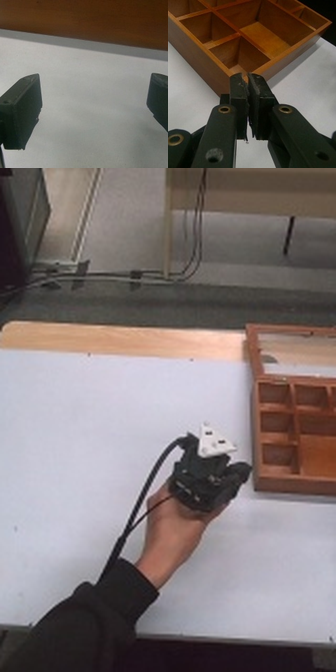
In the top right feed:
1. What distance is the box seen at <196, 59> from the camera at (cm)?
It's 19.1 cm away.
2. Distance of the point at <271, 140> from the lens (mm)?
The camera is 80 mm from the point at <271, 140>.
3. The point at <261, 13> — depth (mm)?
It's about 319 mm away.
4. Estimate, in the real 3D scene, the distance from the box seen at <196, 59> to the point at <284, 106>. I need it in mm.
The distance is about 149 mm.
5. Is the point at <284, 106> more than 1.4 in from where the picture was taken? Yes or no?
yes
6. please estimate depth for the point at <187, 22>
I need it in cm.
The point at <187, 22> sits about 20.0 cm away.
